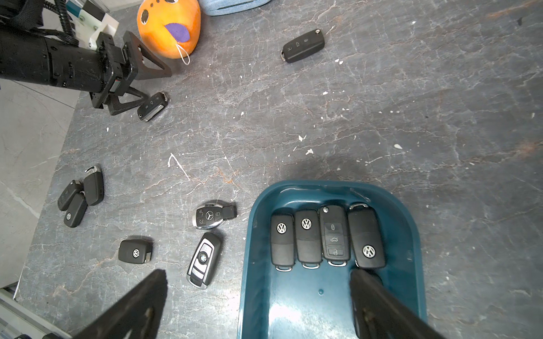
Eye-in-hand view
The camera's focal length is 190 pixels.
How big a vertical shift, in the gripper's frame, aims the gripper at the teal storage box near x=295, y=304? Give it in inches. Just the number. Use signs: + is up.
-6.6
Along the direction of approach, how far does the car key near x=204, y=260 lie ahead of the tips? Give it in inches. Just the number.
5.2
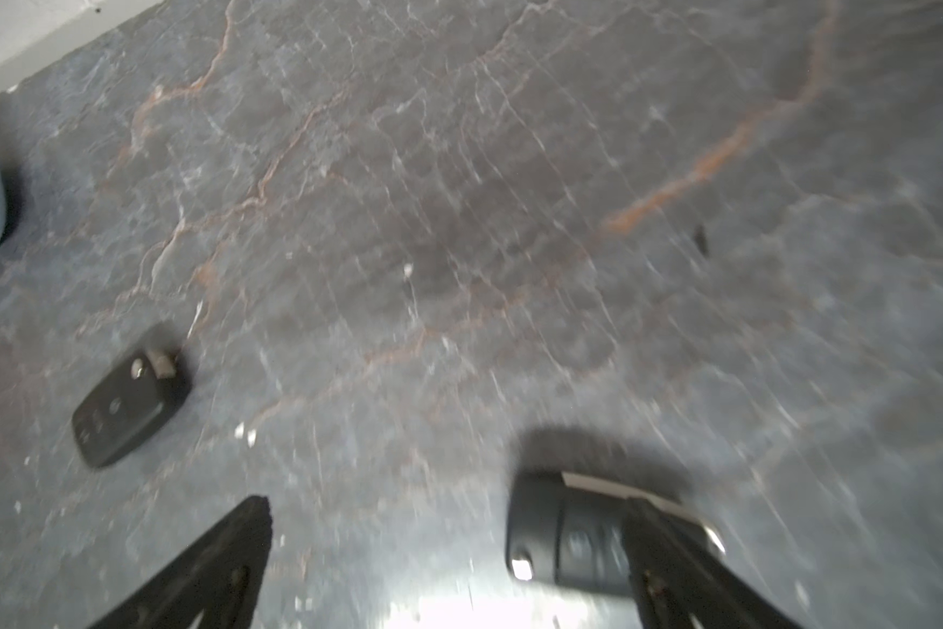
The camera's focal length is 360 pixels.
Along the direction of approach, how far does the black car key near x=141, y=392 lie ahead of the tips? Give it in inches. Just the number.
2.6
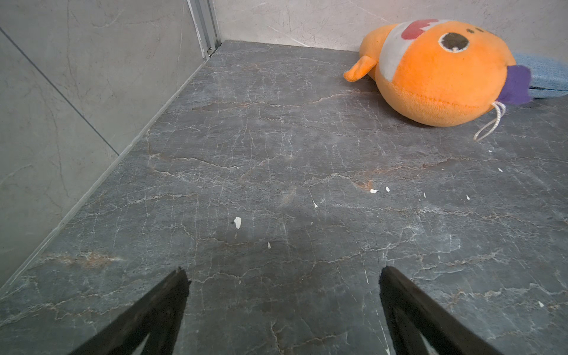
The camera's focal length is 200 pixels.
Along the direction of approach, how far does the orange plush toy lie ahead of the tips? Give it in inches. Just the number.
5.2
